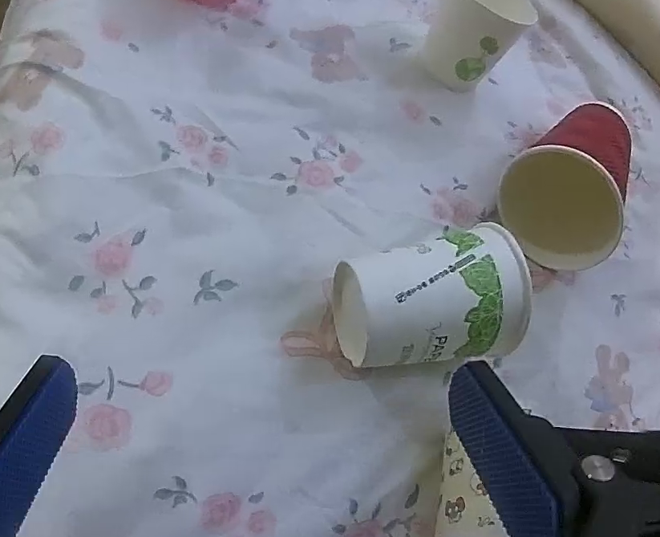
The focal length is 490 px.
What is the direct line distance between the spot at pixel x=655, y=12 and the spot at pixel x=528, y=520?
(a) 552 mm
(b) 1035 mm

a

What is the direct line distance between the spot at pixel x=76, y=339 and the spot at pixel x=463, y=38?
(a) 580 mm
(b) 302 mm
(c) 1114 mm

b

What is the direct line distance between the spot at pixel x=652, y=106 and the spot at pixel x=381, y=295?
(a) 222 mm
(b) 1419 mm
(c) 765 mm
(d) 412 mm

d

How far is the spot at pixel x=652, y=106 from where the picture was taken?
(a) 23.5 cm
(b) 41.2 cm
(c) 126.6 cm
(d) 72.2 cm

b

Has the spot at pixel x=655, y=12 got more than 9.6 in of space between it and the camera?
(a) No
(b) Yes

b

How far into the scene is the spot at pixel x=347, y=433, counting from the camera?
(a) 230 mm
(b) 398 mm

a

